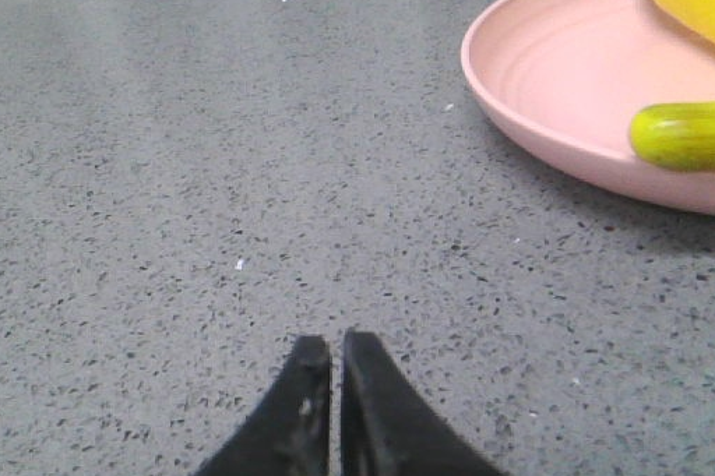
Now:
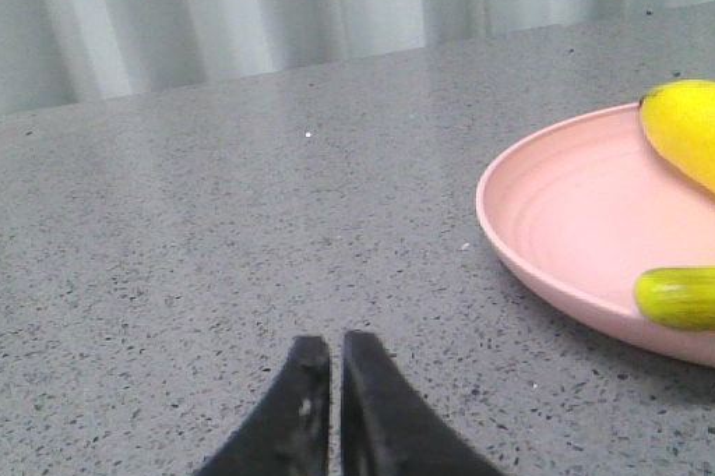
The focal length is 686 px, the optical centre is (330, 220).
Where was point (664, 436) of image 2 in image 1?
[650, 283]
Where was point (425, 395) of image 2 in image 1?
[403, 252]
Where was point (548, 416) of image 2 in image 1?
[530, 268]
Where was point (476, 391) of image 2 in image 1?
[457, 246]
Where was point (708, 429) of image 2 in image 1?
[697, 276]
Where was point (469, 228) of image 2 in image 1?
[454, 89]
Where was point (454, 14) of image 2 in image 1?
out of view
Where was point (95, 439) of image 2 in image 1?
[60, 301]
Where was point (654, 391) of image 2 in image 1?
[641, 241]
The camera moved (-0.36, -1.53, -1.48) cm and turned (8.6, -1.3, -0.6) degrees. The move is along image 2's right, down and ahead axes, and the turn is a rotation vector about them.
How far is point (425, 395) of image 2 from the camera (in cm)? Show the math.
Same point in image 1: (403, 252)
Lens distortion: small
Corrected for the turn = (403, 252) rotated by (-8.6, 1.3, 0.6) degrees = (419, 358)
Shift in y = 358 − 395 = -37 px
Pixels from centre = 358 − 220 = 138 px
Depth = (focal length × move down − pixels from centre × move ahead) / shift = (686 × (-1.53) − 138 × (-1.48)) / (-37) = (-1049.58 − (-204.24)) / (-37) = -845.34 / (-37) = 22.8 cm
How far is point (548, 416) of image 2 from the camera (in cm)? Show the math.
Same point in image 1: (530, 268)
Lens distortion: small
Corrected for the turn = (530, 268) rotated by (-8.6, 1.3, 0.6) degrees = (551, 376)
Shift in y = 376 − 416 = -40 px
Pixels from centre = 376 − 220 = 156 px
Depth = (focal length × move down − pixels from centre × move ahead) / shift = (686 × (-1.53) − 156 × (-1.48)) / (-40) = (-1049.58 − (-230.88)) / (-40) = -818.7 / (-40) = 20.5 cm
